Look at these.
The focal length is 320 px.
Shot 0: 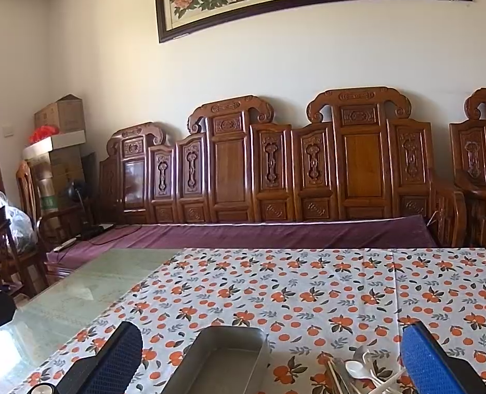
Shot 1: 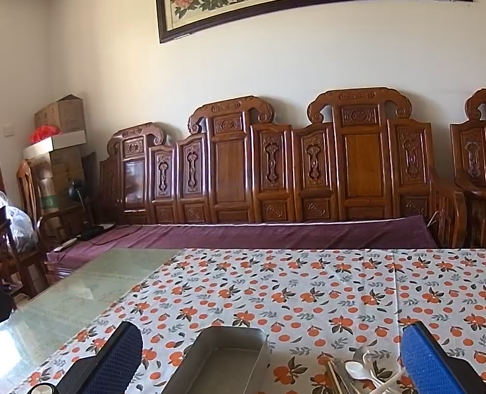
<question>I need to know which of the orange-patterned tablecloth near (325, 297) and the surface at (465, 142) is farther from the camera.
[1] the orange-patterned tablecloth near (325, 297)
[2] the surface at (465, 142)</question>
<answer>2</answer>
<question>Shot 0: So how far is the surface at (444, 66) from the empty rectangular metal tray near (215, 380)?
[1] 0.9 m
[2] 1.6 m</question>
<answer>2</answer>
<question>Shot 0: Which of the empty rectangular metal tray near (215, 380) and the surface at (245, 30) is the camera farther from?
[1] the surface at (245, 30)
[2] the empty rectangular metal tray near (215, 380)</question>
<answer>1</answer>
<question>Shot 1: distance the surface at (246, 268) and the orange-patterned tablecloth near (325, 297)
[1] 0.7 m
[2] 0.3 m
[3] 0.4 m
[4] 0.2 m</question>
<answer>2</answer>
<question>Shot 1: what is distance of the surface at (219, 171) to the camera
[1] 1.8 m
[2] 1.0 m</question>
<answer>1</answer>
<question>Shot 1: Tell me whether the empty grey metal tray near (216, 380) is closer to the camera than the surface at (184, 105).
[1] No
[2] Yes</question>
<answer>2</answer>
